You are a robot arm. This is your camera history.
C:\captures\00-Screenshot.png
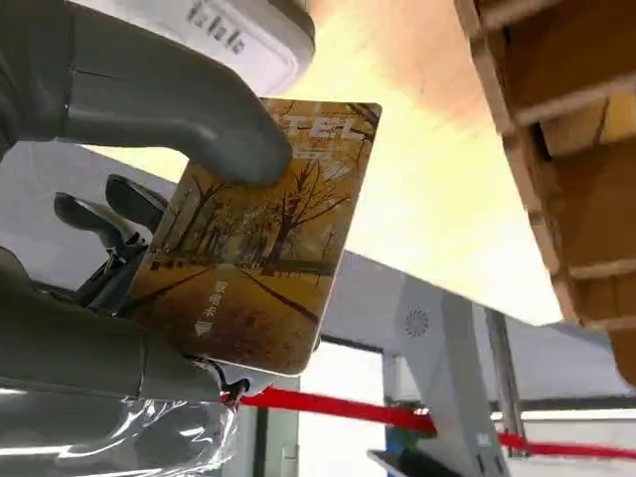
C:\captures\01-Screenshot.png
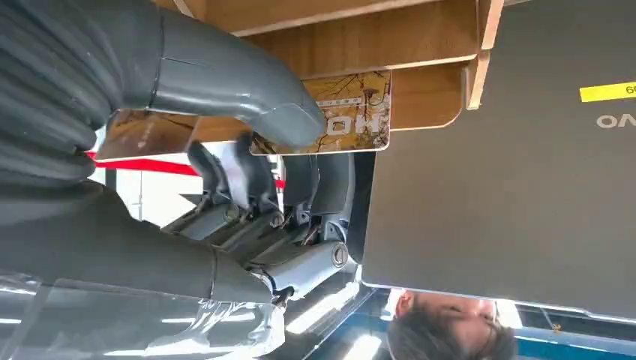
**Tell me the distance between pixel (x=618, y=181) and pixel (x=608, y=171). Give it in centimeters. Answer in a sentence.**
Taking depth into account, pixel (x=618, y=181) and pixel (x=608, y=171) are 0.6 cm apart.

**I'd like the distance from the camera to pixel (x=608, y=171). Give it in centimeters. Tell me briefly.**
Measured from the camera, pixel (x=608, y=171) is 17.8 cm away.

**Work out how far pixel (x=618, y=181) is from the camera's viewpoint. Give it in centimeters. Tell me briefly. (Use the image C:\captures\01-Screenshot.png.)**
The camera sees pixel (x=618, y=181) at a depth of 17.5 cm.

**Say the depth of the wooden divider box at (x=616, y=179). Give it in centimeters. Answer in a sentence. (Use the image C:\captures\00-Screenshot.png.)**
From where the picture was taken, the wooden divider box at (x=616, y=179) is about 13.5 cm away.

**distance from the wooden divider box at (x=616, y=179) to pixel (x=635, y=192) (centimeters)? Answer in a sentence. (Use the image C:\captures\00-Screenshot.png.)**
The estimated distance from pixel (x=635, y=192) to the wooden divider box at (x=616, y=179) is 0.7 cm.

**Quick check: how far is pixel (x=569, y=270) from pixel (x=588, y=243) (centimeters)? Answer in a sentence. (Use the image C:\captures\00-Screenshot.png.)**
The direct distance between pixel (x=569, y=270) and pixel (x=588, y=243) works out to 0.9 cm.

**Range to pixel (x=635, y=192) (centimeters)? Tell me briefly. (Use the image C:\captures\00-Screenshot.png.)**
In camera coordinates, pixel (x=635, y=192) has a depth of 13.0 cm.

